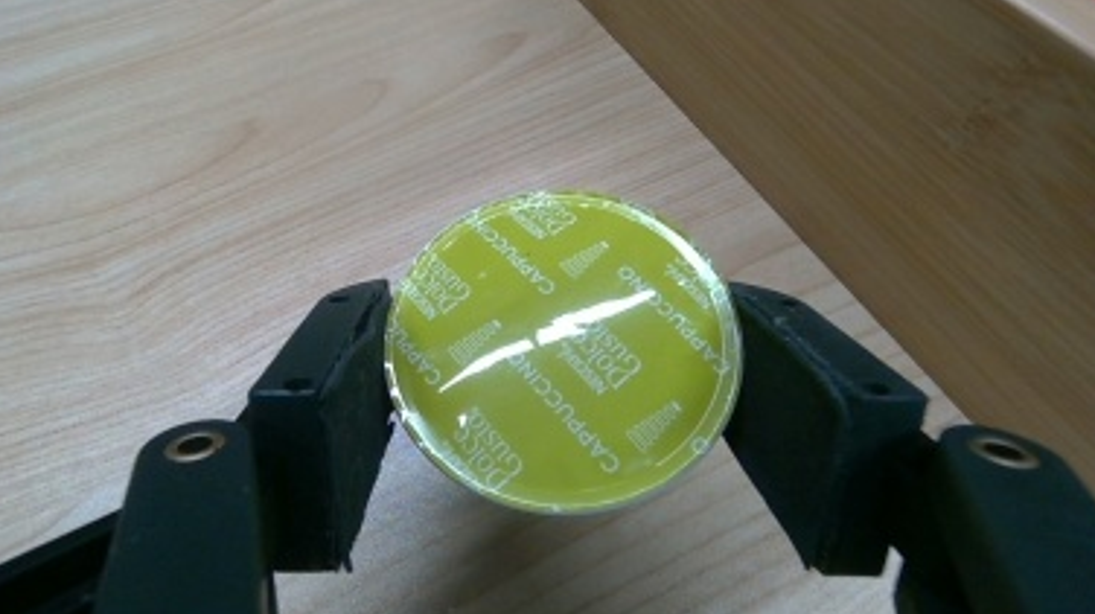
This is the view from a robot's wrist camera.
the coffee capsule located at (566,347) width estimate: 46 millimetres
